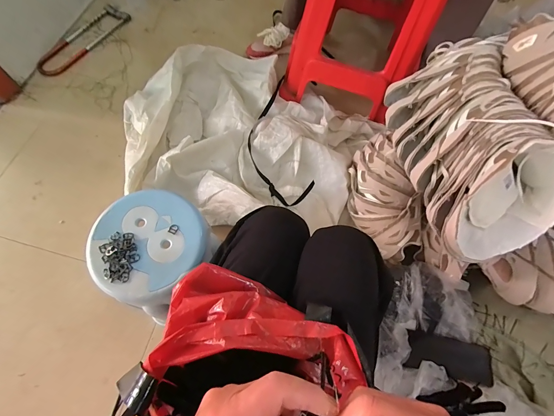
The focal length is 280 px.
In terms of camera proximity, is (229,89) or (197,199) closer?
(197,199)

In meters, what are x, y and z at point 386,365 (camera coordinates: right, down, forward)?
(0.211, 0.307, 0.546)

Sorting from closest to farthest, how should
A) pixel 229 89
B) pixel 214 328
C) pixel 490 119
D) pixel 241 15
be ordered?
pixel 214 328 < pixel 490 119 < pixel 229 89 < pixel 241 15

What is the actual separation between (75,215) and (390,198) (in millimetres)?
826

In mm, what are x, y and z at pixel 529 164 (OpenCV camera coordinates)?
(438, -76, 509)

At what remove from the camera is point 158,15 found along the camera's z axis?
3.587ft

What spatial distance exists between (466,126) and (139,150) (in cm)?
76.2

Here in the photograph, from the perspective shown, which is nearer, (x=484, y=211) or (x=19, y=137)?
(x=484, y=211)

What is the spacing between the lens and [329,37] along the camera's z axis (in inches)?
44.49

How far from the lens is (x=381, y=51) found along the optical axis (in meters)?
1.149

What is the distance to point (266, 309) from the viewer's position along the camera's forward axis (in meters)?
0.303

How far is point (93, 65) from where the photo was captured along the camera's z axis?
3.046ft

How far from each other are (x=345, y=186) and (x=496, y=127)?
0.360 meters

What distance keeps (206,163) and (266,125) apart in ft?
0.683

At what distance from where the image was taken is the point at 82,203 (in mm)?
745

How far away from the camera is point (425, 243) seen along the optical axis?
2.365ft

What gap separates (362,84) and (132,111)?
2.297 feet

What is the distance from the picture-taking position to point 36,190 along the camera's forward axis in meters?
0.738

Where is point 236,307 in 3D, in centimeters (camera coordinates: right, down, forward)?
(-4.5, 10.8, 30.0)

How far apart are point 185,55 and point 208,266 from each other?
0.828 m

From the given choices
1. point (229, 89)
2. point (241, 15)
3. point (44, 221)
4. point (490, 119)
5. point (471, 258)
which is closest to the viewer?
point (471, 258)

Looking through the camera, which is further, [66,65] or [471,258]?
[66,65]

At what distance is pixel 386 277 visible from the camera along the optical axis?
1.191 ft
